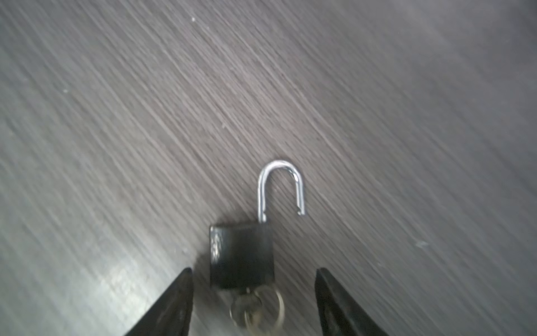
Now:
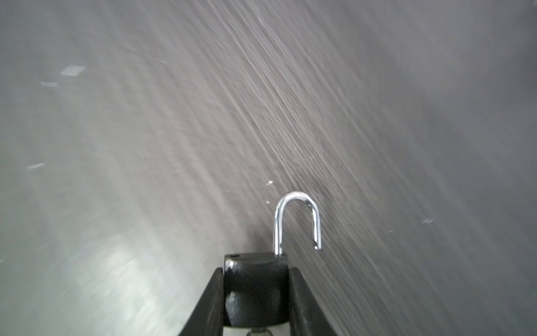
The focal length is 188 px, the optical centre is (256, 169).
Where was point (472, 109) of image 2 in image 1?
[458, 89]
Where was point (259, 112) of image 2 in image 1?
[193, 139]
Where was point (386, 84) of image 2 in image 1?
[352, 74]
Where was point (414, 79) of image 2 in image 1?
[386, 62]
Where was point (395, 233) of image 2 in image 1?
[381, 263]
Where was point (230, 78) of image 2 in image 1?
[150, 99]
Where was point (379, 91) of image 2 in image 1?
[344, 84]
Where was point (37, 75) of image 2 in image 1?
out of view
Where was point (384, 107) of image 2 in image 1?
[353, 105]
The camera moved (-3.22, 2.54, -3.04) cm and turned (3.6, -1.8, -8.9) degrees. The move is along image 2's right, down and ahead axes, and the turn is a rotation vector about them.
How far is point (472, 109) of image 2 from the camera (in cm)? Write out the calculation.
In image 1: (458, 89)
Lens distortion: small
Corrected for the turn = (458, 89) rotated by (-3.6, 1.8, 8.9) degrees = (476, 133)
Disparity in y = 133 - 109 = 24 px
Pixels from centre = 133 - 169 = -36 px
Depth = (focal length × move down - pixels from centre × move ahead) / disparity = (188 × 2.54 - (-36) × (-3.04)) / 24 = (477.52 - 109.44) / 24 = 368.08 / 24 = 15.3 cm
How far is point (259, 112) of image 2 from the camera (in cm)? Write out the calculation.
In image 1: (193, 139)
Lens distortion: small
Corrected for the turn = (193, 139) rotated by (-3.6, 1.8, 8.9) degrees = (204, 142)
Disparity in x = 204 - 259 = -55 px
Pixels from centre = 204 - 256 = -52 px
Depth = (focal length × move right - pixels from centre × move ahead) / disparity = (188 × (-3.22) - (-52) × (-3.04)) / (-55) = (-605.36 - 158.08) / (-55) = -763.44 / (-55) = 13.9 cm
